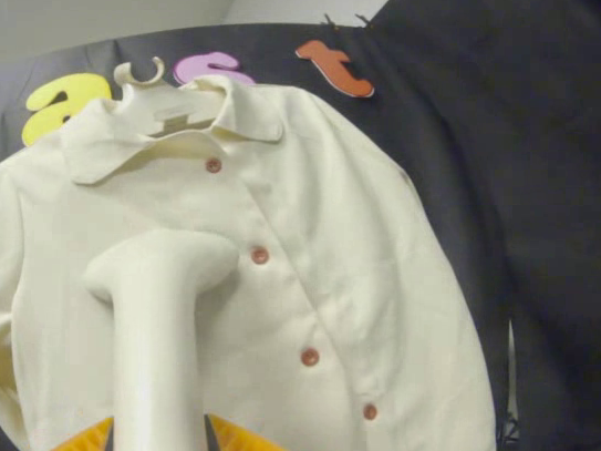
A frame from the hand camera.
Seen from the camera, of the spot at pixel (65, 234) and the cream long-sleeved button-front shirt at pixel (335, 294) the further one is the cream long-sleeved button-front shirt at pixel (335, 294).
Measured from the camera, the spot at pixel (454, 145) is 94.4 centimetres away.
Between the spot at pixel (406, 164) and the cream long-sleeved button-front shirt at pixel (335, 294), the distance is 70.7 centimetres.
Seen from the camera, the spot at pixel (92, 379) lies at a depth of 19.9 centimetres.
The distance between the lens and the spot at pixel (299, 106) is 42.1 centimetres.
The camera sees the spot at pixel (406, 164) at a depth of 91.3 centimetres.
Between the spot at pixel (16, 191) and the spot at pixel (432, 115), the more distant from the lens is the spot at pixel (432, 115).
